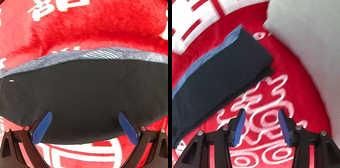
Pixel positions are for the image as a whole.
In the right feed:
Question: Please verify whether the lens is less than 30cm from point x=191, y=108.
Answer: Yes.

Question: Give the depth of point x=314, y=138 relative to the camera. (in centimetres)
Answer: 5.9cm, roughly.

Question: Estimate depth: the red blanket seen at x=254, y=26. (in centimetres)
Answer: I'd estimate 18.3cm.

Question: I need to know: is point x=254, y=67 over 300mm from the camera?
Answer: No.

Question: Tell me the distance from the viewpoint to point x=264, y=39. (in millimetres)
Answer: I'd say 172mm.

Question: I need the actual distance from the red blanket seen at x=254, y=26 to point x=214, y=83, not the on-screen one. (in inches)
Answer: Approximately 6.3in.

